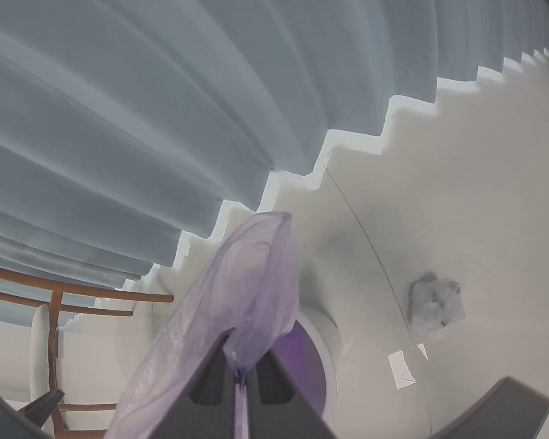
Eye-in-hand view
How do pixel (138, 109) and pixel (206, 97) compare, which is closer to the camera?
A: pixel (206, 97)
B: pixel (138, 109)
=> B
Depth to pixel (121, 186), please.
A: 62cm
B: 34cm
=> B
depth of pixel (395, 378)
A: 53cm
B: 26cm
C: 12cm
=> B
Find the distance between pixel (153, 81) and the camera.
A: 23cm
B: 46cm
=> A
